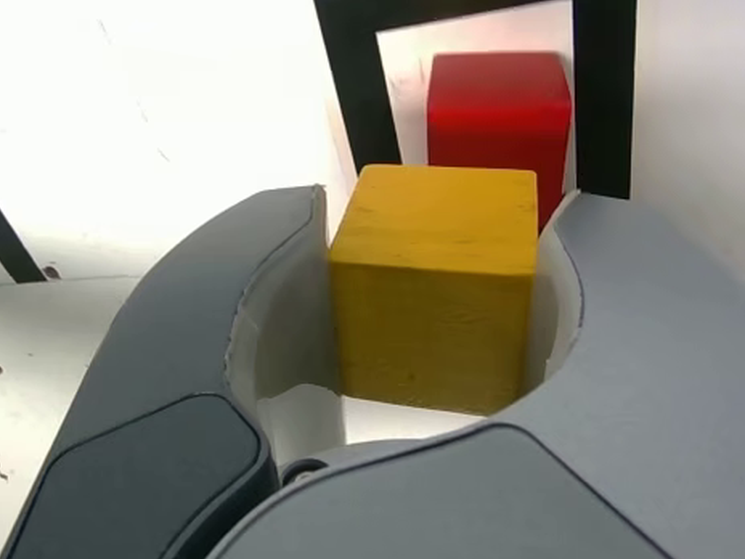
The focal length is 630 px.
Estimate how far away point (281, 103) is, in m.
0.229
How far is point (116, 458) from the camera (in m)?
0.069
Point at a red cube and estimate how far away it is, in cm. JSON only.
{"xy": [500, 106], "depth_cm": 17.5}
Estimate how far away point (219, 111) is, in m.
0.237
